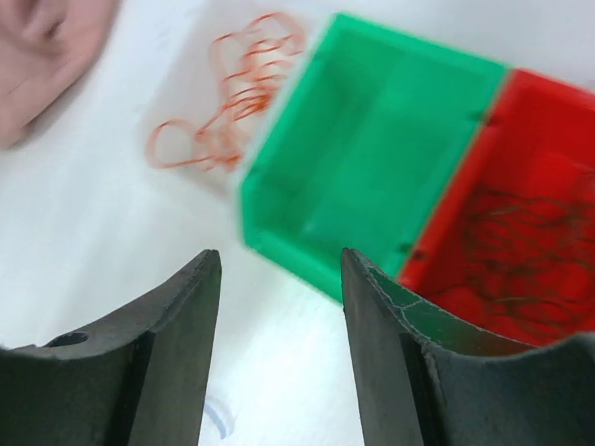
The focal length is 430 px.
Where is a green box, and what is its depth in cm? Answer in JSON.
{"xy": [374, 128], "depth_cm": 35.0}
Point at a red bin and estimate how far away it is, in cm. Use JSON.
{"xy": [557, 253], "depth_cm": 28.6}
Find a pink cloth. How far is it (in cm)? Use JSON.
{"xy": [12, 31], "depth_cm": 47.7}
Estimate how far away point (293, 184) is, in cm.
33.8
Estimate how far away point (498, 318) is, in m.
0.292
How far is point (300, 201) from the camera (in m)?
0.357
